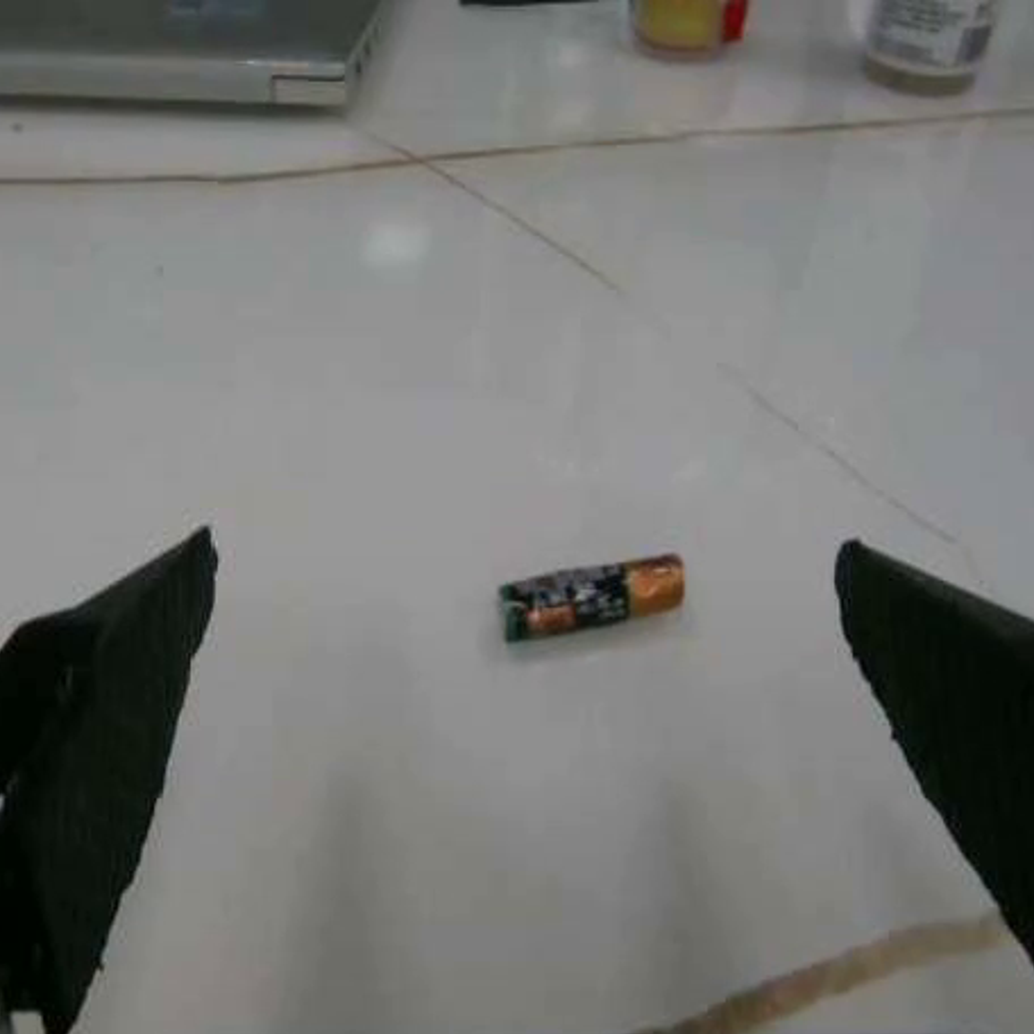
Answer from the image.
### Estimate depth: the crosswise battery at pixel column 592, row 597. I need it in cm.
17.2 centimeters.

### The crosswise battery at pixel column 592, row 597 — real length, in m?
0.044 meters.

